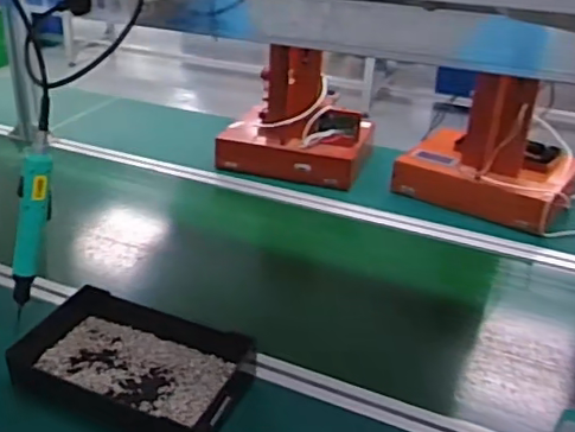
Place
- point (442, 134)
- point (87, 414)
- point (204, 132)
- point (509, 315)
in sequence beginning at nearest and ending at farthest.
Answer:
point (87, 414), point (509, 315), point (442, 134), point (204, 132)

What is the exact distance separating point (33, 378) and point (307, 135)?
718mm

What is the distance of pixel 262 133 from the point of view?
1366 mm

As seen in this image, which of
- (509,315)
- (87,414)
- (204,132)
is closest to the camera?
(87,414)

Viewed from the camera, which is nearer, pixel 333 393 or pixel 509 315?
pixel 333 393

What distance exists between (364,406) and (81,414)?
32.4cm

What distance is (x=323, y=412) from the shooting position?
0.800m

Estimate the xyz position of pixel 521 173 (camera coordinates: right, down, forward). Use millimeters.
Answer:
(396, -71, 1232)

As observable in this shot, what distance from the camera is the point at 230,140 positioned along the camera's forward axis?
4.340 ft

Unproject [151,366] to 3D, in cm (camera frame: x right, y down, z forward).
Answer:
(-16.7, 18.4, 82.4)

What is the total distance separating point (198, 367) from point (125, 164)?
72.3 centimetres

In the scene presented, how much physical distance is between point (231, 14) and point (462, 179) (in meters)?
0.480

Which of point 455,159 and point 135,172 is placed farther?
point 135,172

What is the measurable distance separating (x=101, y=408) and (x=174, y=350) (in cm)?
13.1

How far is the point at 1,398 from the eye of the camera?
79.8 centimetres

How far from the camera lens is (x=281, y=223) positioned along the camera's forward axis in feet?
4.570

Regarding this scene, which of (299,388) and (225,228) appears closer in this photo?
(299,388)

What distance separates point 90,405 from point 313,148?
68.8 cm

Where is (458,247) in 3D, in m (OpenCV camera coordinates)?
(0.287, 0.054, 1.207)

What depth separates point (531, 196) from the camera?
116.0cm

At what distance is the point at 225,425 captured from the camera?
2.651ft

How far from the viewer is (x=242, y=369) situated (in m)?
0.825

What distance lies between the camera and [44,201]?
80.9 cm
